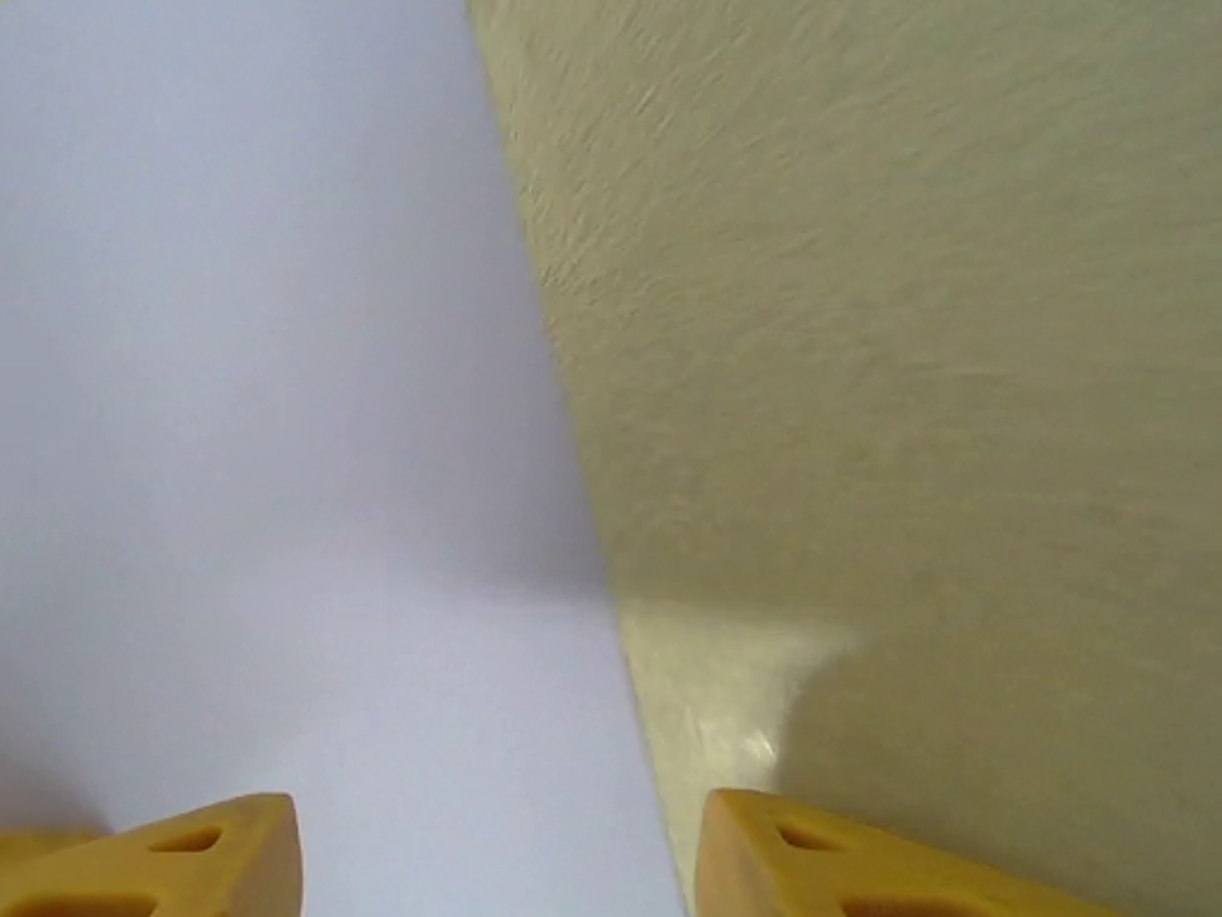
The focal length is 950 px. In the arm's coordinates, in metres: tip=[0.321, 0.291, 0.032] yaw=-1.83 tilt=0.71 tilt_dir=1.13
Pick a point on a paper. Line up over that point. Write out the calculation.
Paper: pixel (236, 523)
Going straight down, the gripper lands at: (615, 743)
Offset right in the picture ≈ -0.059 m
Offset up in the picture ≈ 0.014 m
Picture right, in the arm's axes = (cos(yaw), sin(yaw)) = (cos(-1.83), sin(-1.83)) = (-0.256, -0.967)
Picture up, in the arm's axes = (-sin(yaw), cos(yaw)) = (0.967, -0.256)
Move = offset right · picture right + offset up · picture up = -0.059 · (-0.256, -0.967) + 0.014 · (0.967, -0.256) = (0.029, 0.053) m
Goal = tip + move = (0.321, 0.291) + (0.029, 0.053) = (0.350, 0.344) m
Distance to move = √(0.029² + 0.053²) = 0.060 m
Lined up already (within 0.02 m)? 0.060 ≥ 0.02, so no
